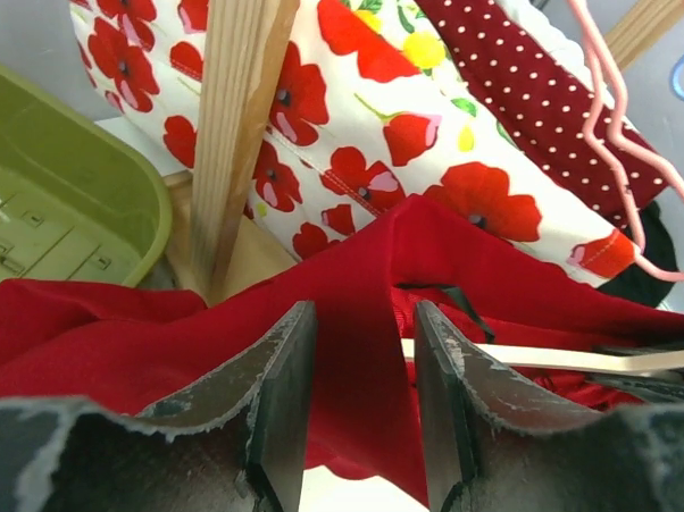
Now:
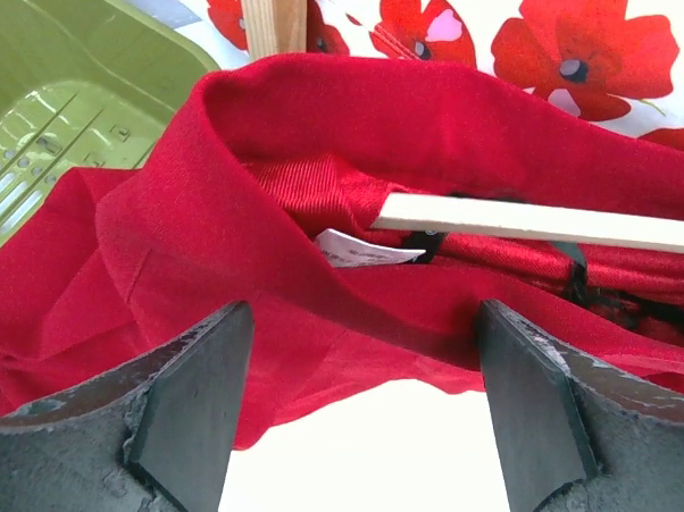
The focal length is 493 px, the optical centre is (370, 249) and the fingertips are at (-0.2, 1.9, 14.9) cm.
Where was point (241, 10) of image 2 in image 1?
[196, 140]
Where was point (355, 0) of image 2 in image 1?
[310, 152]
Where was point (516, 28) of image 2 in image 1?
[438, 191]
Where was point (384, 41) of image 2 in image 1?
[332, 182]
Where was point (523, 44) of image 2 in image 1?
[443, 201]
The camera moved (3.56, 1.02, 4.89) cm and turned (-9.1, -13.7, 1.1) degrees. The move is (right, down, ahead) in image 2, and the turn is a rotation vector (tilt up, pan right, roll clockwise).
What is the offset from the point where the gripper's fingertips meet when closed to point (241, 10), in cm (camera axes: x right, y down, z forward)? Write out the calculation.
Match in image 1: (196, 140)
Lens distortion: small
Corrected for the turn = (196, 140) rotated by (9.1, 13.7, -1.1) degrees = (313, 65)
Disparity in x = 313 - 241 = 72 px
Pixels from centre = 313 - 370 = -57 px
Depth = (focal length * move right - pixels from centre * move ahead) / disparity = (493 * 3.56 - (-57) * 4.89) / 72 = (1755.08 - (-278.73)) / 72 = 2033.81 / 72 = 28.2 cm
Right of the camera = (x - centre x) * depth / focal length = (241 - 370) * 28.2 / 493 = -7.4 cm
Down from the camera = (y - centre y) * depth / focal length = (10 - 249) * 28.2 / 493 = -13.7 cm
Offset = (right, down, depth) - fingertips = (-7.4, -13.7, 28.2) - (-0.2, 1.9, 14.9) = (-7.2, -15.6, 13.3) cm
Would the fingertips close on that exact spot? no
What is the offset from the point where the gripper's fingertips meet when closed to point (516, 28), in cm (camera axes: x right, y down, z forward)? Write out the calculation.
Match in image 1: (438, 191)
Lens distortion: small
Corrected for the turn = (438, 191) rotated by (9.1, 13.7, -1.1) degrees = (568, 100)
Disparity in y = 100 - 28 = 72 px
Pixels from centre = 100 - 249 = -149 px
Depth = (focal length * move down - pixels from centre * move ahead) / disparity = (493 * 1.02 - (-149) * 4.89) / 72 = (502.86 - (-728.61)) / 72 = 1231.47 / 72 = 17.1 cm
Right of the camera = (x - centre x) * depth / focal length = (516 - 370) * 17.1 / 493 = 5.1 cm
Down from the camera = (y - centre y) * depth / focal length = (28 - 249) * 17.1 / 493 = -7.7 cm
Offset = (right, down, depth) - fingertips = (5.1, -7.7, 17.1) - (-0.2, 1.9, 14.9) = (5.3, -9.6, 2.2) cm
Would the fingertips close on that exact spot? no
